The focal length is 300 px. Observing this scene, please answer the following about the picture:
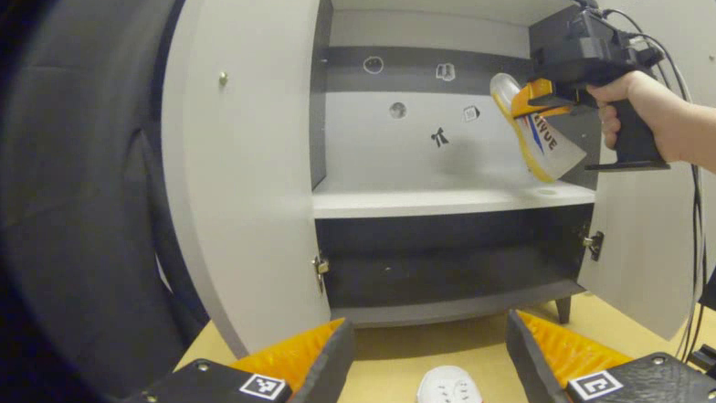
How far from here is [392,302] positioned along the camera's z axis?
18.11 inches

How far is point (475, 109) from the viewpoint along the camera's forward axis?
59.7cm

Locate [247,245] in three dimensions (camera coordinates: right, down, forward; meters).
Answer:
(-0.082, 0.037, 0.201)

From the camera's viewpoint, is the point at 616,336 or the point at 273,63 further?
the point at 616,336

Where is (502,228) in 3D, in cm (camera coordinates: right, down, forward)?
(35.5, 8.2, 65.8)

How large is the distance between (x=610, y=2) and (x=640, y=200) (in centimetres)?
41.7

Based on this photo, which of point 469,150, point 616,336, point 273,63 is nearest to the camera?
point 273,63

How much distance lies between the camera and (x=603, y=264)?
352 mm

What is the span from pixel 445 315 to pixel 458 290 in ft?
0.27

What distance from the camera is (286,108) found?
0.911 ft

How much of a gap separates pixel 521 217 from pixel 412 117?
0.40 metres

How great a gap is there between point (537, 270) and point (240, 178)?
0.56 m

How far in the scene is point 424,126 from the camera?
605 mm

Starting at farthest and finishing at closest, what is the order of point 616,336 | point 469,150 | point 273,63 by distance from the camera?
point 469,150, point 616,336, point 273,63

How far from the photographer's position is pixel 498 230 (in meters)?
0.66

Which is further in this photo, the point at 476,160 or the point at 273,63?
the point at 476,160

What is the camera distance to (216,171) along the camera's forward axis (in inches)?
6.32

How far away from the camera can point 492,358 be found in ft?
1.34

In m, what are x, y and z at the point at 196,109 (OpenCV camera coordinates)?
(-0.089, -0.050, 0.131)

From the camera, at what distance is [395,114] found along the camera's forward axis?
1.955ft

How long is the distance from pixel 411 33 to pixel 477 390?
779mm

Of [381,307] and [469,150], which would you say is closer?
[381,307]

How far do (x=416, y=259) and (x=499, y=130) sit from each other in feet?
1.29
